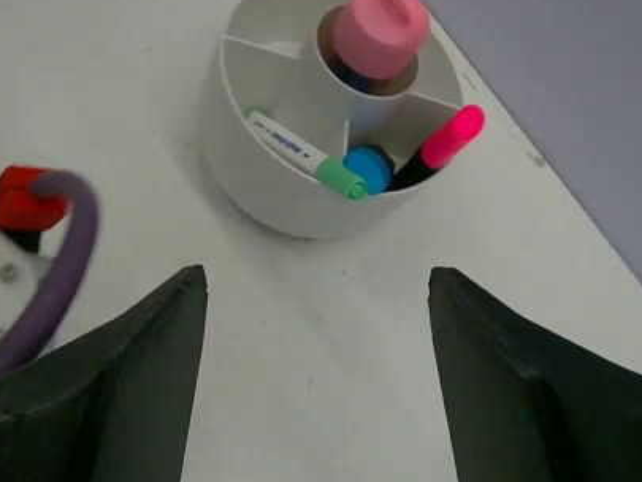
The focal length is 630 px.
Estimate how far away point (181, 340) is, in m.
0.122
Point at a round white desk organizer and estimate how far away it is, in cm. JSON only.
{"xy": [270, 68], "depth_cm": 33.9}
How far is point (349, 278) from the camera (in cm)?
40.1
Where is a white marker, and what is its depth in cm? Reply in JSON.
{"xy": [287, 145], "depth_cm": 33.6}
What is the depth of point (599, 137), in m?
0.466
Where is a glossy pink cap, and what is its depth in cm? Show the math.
Location: (382, 26)
Endpoints: (347, 3), (415, 53)
Apparent size = sqrt((415 - 347)**2 + (53 - 3)**2) = 84 px
Physical size ~ 4.0 cm
Depth = focal length * physical size / apparent size = 630 * 4.0 / 84 = 30.0 cm
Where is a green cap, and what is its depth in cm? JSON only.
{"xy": [336, 176], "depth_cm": 30.0}
